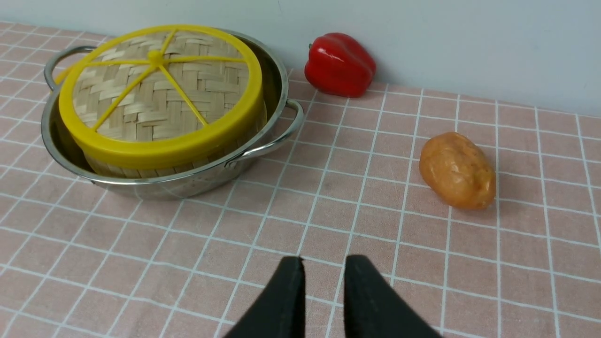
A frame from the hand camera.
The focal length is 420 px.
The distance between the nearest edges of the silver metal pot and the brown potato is 131 mm.
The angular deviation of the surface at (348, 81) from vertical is 2°.
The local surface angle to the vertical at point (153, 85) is 81°.
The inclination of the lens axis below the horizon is 48°.
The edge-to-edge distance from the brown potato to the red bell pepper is 144 mm.
